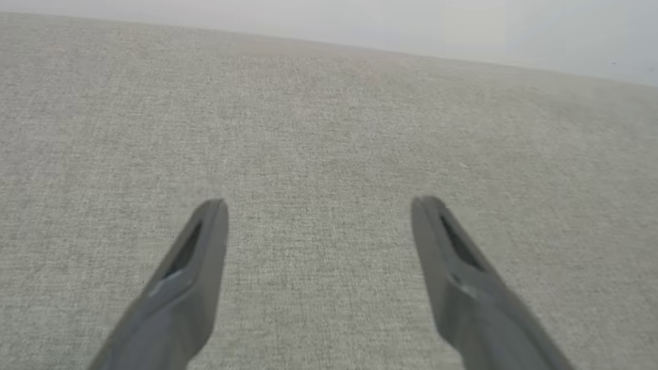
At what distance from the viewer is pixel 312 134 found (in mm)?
268

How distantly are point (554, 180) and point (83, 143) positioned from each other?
26.0cm

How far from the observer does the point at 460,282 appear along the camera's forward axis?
0.082 meters

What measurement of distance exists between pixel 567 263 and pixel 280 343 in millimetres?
143

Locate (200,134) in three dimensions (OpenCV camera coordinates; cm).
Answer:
(-7.0, -2.8, 25.2)

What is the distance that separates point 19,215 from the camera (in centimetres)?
19.6

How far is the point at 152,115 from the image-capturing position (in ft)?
0.846

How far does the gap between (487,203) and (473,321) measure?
179 millimetres

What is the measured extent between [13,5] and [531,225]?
537 millimetres

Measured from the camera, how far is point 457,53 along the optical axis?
59.1cm

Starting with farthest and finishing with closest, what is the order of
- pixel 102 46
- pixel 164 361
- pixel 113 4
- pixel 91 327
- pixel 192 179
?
1. pixel 113 4
2. pixel 102 46
3. pixel 192 179
4. pixel 91 327
5. pixel 164 361

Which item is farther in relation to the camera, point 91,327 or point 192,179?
point 192,179

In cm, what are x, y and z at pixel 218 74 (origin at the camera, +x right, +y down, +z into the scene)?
(-7.4, -7.4, 30.4)

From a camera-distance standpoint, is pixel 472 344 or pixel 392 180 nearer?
pixel 472 344

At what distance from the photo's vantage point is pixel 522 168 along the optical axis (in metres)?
0.276

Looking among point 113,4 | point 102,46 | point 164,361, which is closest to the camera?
point 164,361

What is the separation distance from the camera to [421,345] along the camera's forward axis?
0.184m

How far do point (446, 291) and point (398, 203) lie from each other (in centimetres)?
15.2

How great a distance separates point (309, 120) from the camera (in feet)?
0.913

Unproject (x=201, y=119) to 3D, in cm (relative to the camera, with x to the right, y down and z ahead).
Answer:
(-7.2, -3.8, 26.2)

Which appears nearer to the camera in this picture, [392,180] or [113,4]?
[392,180]

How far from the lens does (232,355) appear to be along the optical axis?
170 mm
